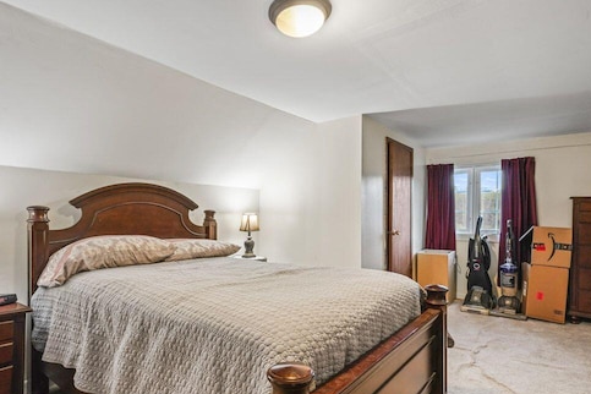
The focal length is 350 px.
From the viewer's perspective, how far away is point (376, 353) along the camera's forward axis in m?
1.40

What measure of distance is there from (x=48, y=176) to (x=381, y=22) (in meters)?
2.49

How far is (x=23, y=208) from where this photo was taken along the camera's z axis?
2379mm

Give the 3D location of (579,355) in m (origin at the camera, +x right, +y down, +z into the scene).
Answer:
(2.36, 1.33, 2.98)

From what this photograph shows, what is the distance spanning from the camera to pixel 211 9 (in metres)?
1.76

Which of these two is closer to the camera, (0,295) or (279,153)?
(0,295)

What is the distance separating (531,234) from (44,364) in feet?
16.8

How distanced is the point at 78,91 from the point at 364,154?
2.50 metres

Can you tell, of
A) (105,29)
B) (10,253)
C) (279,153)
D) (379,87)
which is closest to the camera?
(105,29)

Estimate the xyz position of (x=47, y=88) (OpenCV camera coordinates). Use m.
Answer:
(-1.57, -0.68, 2.17)

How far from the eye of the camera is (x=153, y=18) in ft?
5.96

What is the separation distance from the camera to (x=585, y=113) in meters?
3.57

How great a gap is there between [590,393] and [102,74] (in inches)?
152

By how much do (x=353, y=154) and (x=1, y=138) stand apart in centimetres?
287

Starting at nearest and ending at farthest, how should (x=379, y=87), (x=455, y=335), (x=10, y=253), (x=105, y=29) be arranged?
(x=105, y=29) → (x=10, y=253) → (x=379, y=87) → (x=455, y=335)

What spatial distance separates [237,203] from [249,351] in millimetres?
3177

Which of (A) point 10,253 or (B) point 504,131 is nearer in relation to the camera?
(A) point 10,253

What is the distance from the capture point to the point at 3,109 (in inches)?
83.0

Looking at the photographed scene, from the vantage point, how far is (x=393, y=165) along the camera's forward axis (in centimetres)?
404

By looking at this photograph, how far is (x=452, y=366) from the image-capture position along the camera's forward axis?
2.74 metres

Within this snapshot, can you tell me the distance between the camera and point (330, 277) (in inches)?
82.5

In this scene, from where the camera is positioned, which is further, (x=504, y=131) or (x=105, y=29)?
(x=504, y=131)

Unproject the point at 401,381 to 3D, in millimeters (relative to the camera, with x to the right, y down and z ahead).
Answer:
(495, 864, 1612)
